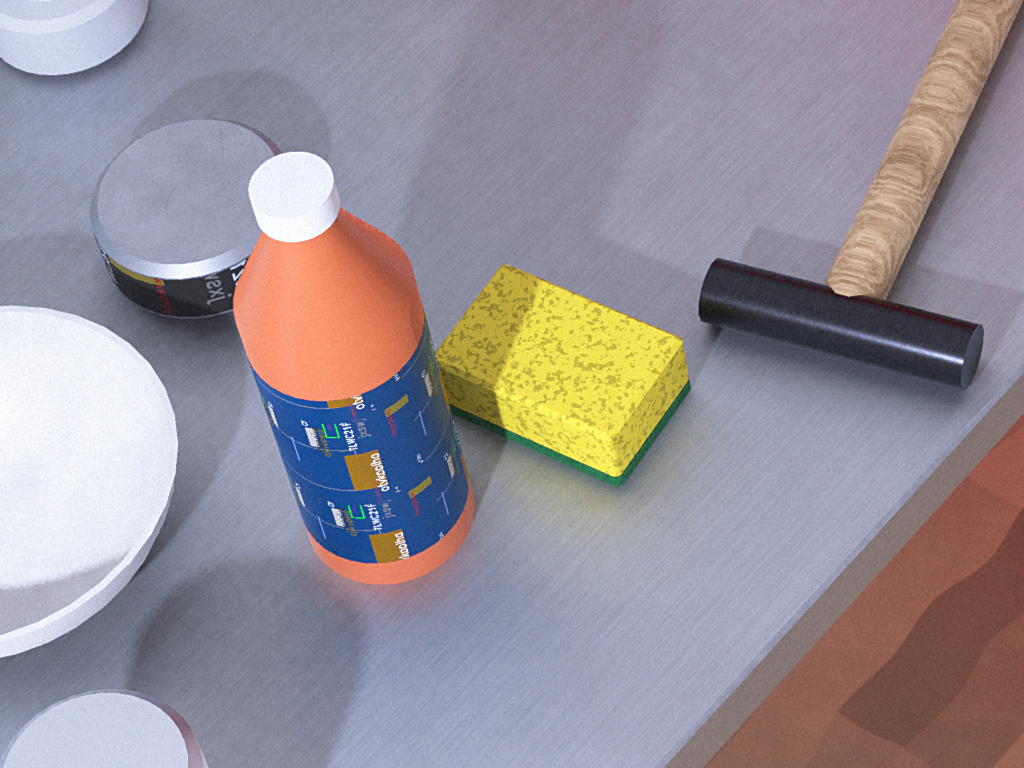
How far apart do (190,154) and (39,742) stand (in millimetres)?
334

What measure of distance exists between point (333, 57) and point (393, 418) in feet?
0.96

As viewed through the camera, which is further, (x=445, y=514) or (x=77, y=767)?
(x=445, y=514)

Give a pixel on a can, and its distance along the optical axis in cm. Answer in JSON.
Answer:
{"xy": [181, 215], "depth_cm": 147.2}

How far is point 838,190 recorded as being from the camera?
4.839 feet

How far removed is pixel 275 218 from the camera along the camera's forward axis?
1241 mm

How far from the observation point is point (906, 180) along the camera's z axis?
1441 millimetres

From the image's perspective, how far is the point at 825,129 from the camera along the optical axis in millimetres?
1495

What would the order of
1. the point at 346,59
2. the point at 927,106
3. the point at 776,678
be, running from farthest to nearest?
the point at 346,59 > the point at 927,106 > the point at 776,678

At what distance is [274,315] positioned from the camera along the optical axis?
127.5cm

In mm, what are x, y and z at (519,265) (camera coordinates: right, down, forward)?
(3, -49, 1476)

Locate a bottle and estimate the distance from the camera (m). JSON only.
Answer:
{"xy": [350, 380], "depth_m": 1.287}

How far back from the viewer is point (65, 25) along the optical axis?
154.8 centimetres

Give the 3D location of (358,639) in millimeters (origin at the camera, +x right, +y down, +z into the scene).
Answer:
(-59, 98, 1379)

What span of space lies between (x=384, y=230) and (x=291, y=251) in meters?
0.24

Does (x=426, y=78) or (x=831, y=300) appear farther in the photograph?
(x=426, y=78)

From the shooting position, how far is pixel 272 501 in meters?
1.42

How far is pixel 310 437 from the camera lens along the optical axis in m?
1.32

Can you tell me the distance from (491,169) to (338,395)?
0.24m
